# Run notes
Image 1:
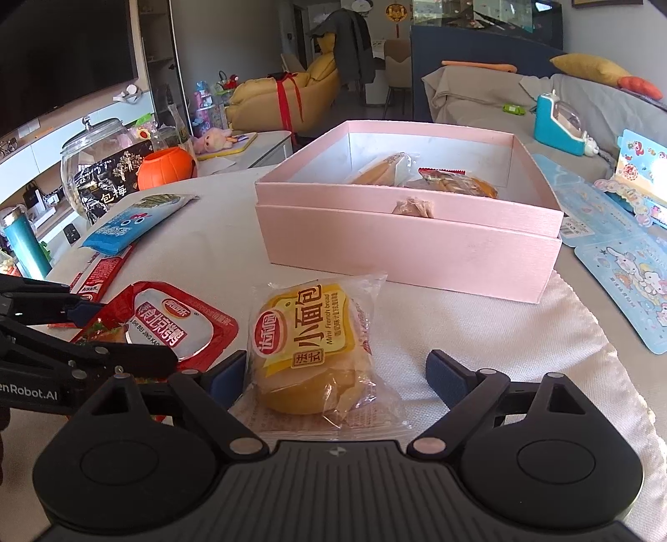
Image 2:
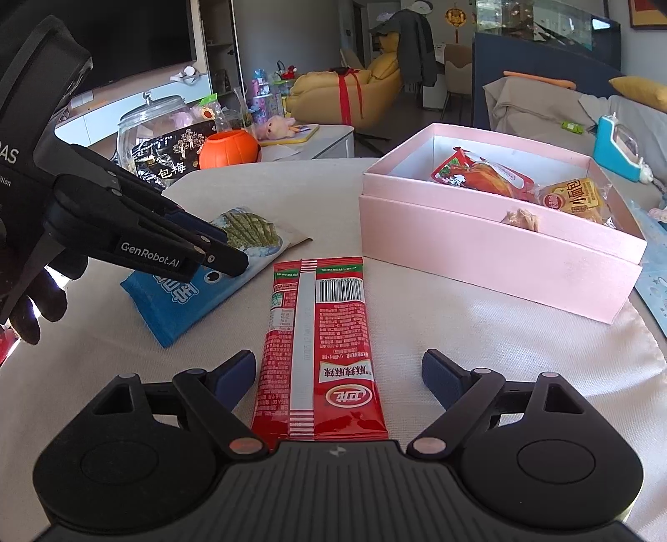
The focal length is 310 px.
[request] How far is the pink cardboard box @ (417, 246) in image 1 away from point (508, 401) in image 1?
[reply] approx. 4.6 inches
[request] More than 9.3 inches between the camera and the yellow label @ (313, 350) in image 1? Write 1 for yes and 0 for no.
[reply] 0
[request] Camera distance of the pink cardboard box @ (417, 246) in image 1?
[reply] approx. 7.2 inches
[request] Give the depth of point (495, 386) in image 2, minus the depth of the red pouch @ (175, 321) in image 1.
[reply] -3.8 inches
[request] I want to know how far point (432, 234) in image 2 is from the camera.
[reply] approx. 7.6 inches
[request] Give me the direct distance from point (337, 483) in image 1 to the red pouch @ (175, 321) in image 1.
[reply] approx. 6.5 inches
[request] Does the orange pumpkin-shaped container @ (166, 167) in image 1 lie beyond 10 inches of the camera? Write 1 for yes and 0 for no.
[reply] 1
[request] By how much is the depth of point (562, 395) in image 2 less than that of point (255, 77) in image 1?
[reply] 141.0 inches
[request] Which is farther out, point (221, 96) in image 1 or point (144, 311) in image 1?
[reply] point (221, 96) in image 1
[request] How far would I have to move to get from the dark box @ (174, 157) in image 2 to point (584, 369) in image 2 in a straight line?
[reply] approx. 34.6 inches
